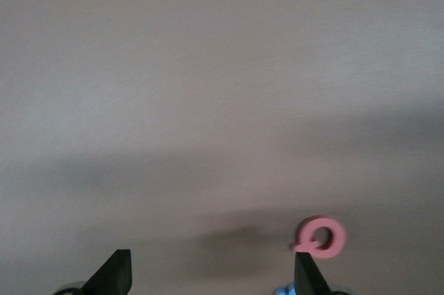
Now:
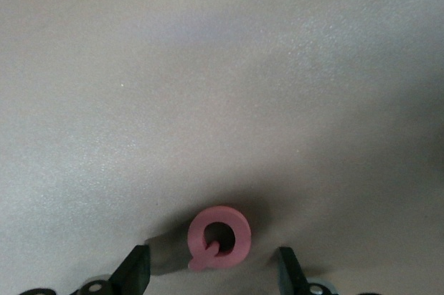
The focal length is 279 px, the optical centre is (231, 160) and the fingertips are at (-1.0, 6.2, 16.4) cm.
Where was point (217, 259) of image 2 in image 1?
[316, 251]
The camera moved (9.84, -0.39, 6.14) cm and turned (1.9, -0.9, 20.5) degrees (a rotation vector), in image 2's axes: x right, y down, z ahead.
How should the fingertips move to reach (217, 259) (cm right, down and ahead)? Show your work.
Same point in image 1: (316, 251)
Lens distortion: small
Without the rotation = (316, 251) rotated by (-1.9, 0.9, -20.5) degrees = (350, 225)
Shift in x = 350 - 217 = 133 px
Pixels from centre = 350 - 231 = 119 px
Depth = (focal length * move right - pixels from centre * move ahead) / shift = (279 * 9.84 - 119 * 6.14) / 133 = (2745.36 - 730.66) / 133 = 2014.7 / 133 = 15.1 cm
Right of the camera = (x - centre x) * depth / focal length = (217 - 231) * 15.1 / 279 = -0.8 cm
Down from the camera = (y - centre y) * depth / focal length = (259 - 160) * 15.1 / 279 = 5.4 cm
From the fingertips = (right, down, depth) - fingertips = (-0.8, 5.4, 15.1) - (-1.0, 6.2, 16.4) = (0.2, -0.8, -1.3) cm
Is that point where the fingertips would close? yes
